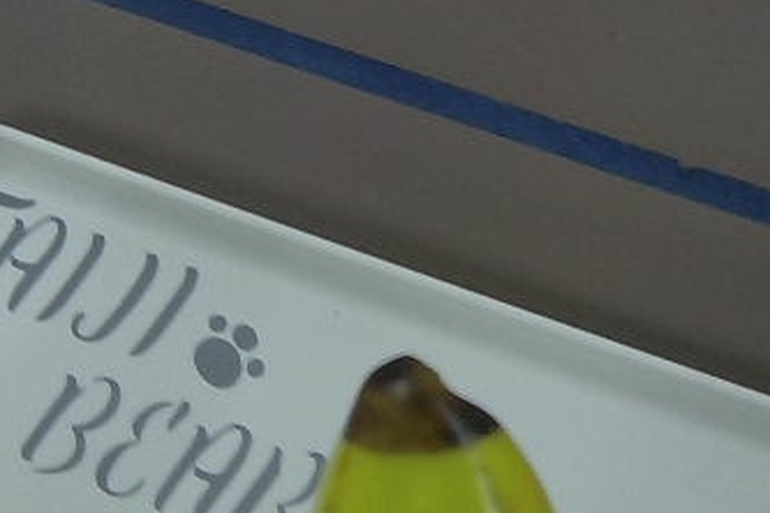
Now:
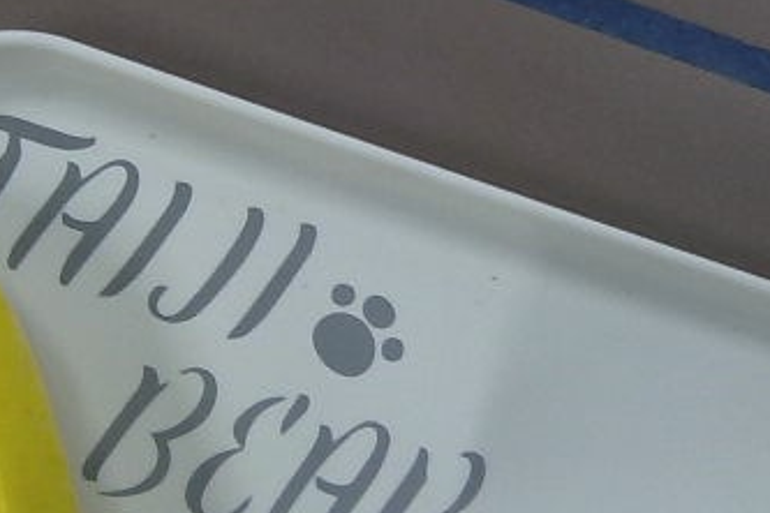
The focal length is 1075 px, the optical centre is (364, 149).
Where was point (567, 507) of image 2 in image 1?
hidden
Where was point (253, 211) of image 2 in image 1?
[150, 256]
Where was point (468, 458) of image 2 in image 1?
[313, 457]
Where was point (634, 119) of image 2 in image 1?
[460, 184]
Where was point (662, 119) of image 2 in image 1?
[484, 184]
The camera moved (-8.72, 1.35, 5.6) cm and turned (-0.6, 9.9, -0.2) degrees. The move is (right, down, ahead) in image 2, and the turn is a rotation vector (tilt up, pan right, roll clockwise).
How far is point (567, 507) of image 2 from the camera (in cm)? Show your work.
Same point in image 1: hidden, so can't triangulate
Depth by eye ≈ 23.2 cm
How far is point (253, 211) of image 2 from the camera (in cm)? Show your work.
Same point in image 1: (150, 256)
Lens distortion: small
Without the rotation = (150, 256) rotated by (0.6, -9.9, 0.2) degrees = (-52, 249)
Parallax in x = -52 - 253 = -305 px
Pixels from centre = -52 - 364 = -416 px
Depth = (focal length · move right - pixels from centre · move ahead) / parallax = (1075 · (-8.72) - (-416) · 5.6) / (-305) = (-9374 - (-2329.6)) / (-305) = -7044.4 / (-305) = 23.1 cm
